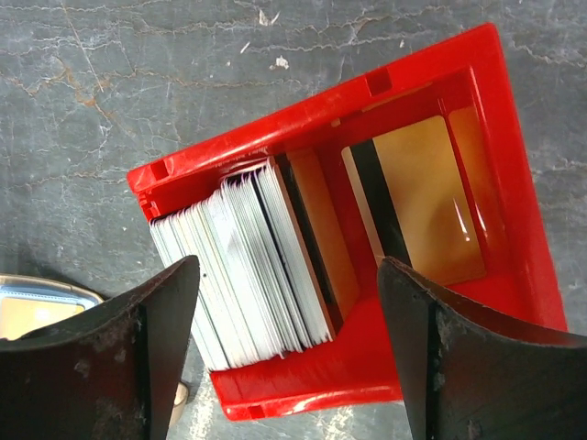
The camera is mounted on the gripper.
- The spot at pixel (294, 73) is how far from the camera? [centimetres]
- Depth: 19.6 cm.
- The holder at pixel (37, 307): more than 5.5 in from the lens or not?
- yep
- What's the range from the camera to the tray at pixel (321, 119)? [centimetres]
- Somewhere near 11.9 cm.
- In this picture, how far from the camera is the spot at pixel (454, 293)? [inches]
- Somewhere near 4.0 in.
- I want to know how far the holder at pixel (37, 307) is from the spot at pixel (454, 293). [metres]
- approx 0.299 m
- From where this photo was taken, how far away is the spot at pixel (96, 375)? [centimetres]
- The spot at pixel (96, 375) sits about 7.1 cm away.
